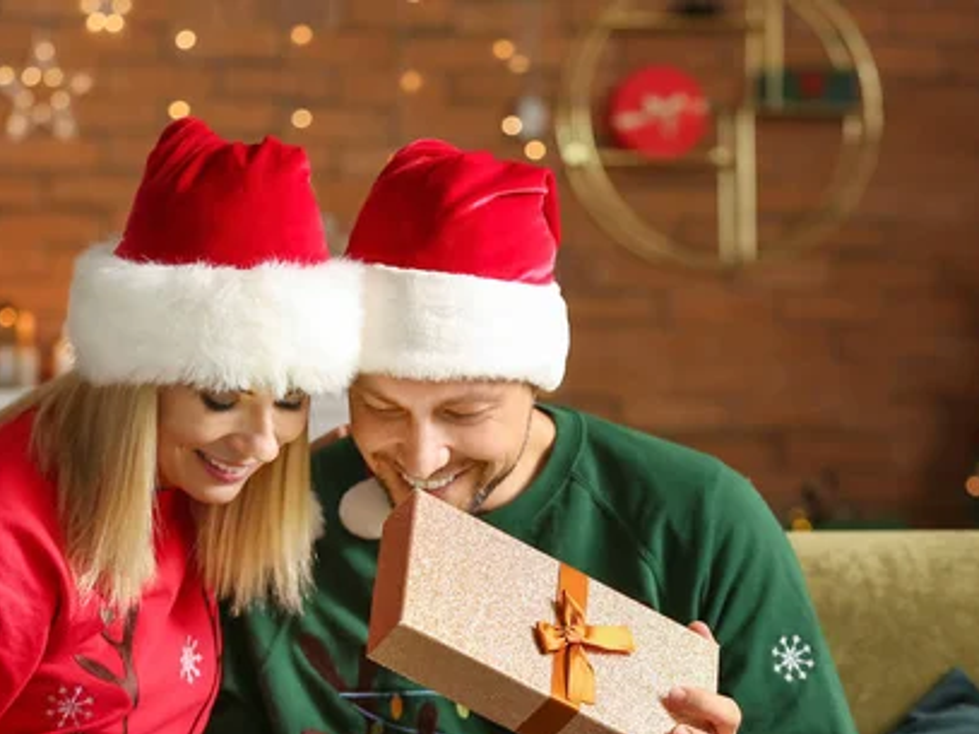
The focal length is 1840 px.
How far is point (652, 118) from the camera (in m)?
5.18
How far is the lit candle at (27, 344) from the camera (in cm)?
485.9
